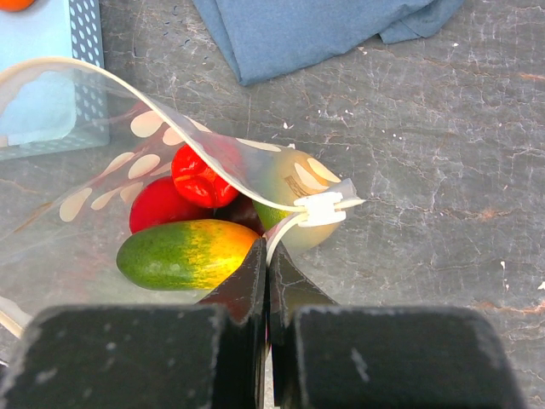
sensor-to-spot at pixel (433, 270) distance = 36.2 centimetres
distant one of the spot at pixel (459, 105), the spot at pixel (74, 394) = the spot at pixel (459, 105)
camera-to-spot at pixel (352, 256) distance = 36.5 centimetres
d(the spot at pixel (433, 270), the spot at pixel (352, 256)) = 9.0 centimetres
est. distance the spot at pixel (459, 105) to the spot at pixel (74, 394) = 43.9 centimetres
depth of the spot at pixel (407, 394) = 2.9 centimetres
